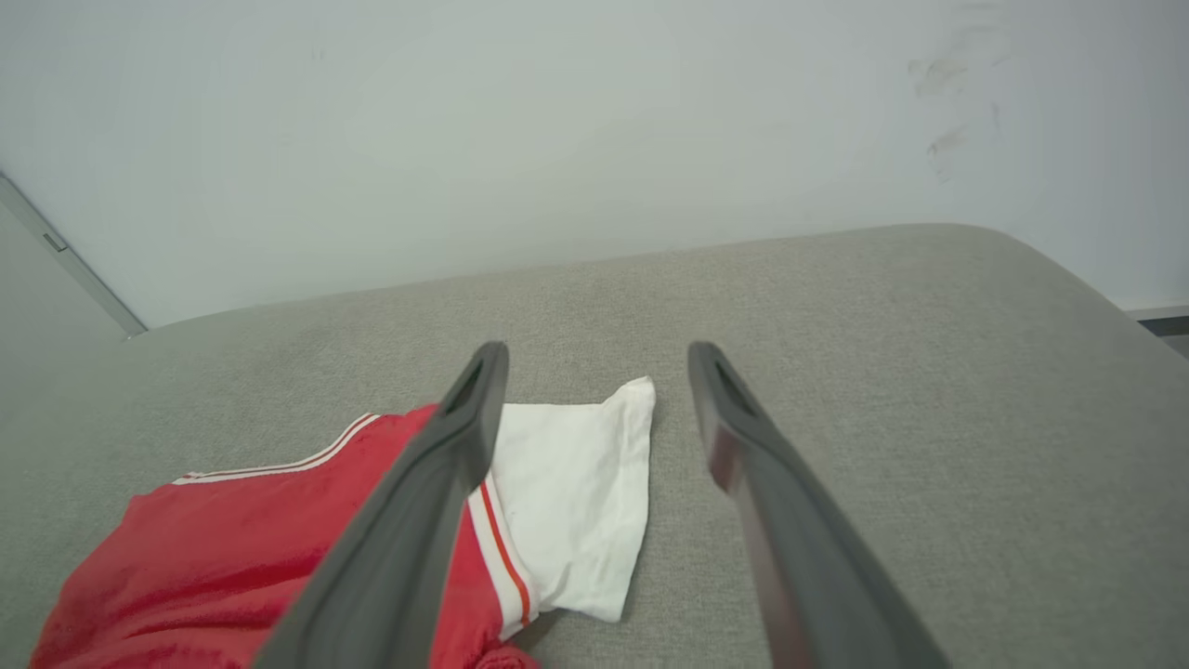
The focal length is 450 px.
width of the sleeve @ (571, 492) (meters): 0.089
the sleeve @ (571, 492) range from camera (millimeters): 253
